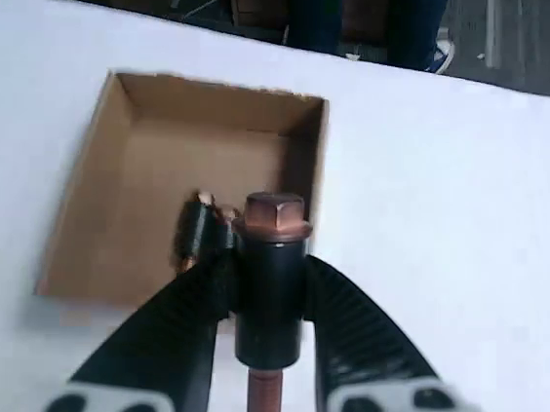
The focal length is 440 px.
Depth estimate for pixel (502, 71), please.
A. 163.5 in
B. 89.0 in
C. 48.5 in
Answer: C
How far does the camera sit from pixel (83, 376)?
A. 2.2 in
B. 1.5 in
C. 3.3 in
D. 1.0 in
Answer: C
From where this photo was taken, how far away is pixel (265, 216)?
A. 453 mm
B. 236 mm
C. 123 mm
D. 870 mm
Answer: C
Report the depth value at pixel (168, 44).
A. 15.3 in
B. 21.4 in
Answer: A
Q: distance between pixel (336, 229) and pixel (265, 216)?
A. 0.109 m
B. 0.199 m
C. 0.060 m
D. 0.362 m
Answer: B
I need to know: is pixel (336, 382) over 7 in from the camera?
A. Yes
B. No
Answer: B
